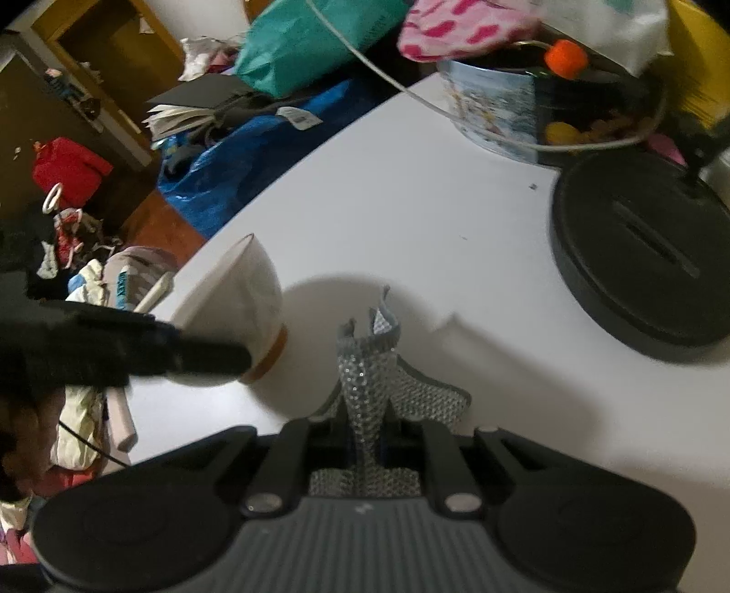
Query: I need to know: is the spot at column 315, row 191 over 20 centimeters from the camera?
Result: Yep
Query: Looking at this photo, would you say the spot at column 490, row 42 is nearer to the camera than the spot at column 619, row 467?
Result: Nope
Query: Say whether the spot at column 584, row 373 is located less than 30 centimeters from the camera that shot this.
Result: Yep
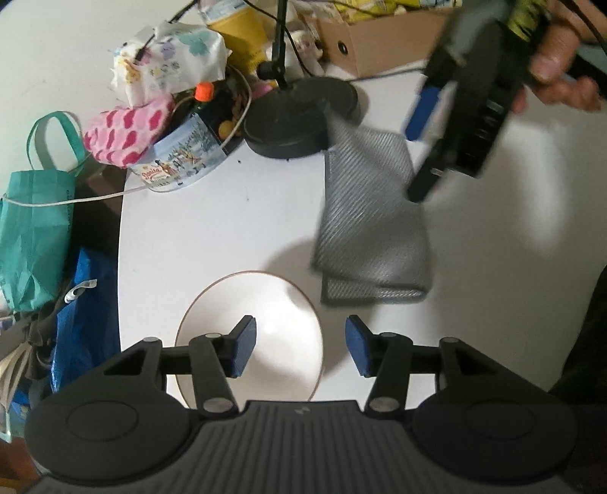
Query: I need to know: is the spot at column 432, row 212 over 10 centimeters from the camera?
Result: Yep
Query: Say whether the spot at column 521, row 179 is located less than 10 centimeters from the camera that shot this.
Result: Nope
